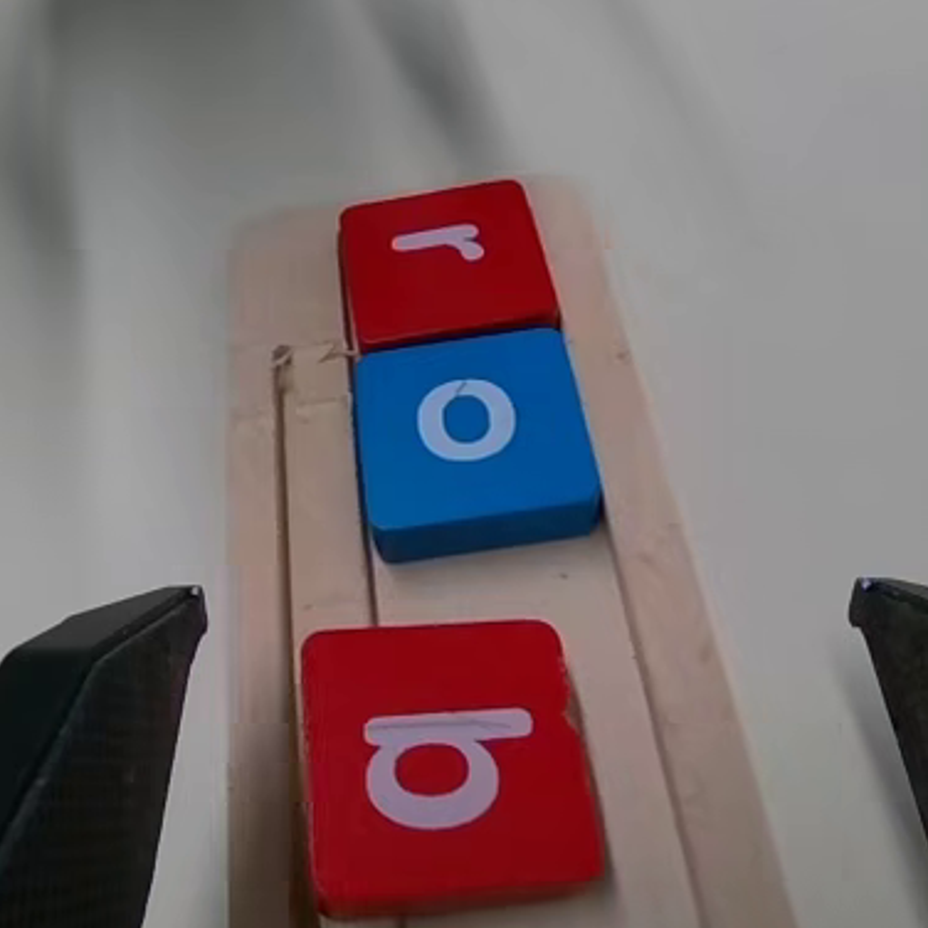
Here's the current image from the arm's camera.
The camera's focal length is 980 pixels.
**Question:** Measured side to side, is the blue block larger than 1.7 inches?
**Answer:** No

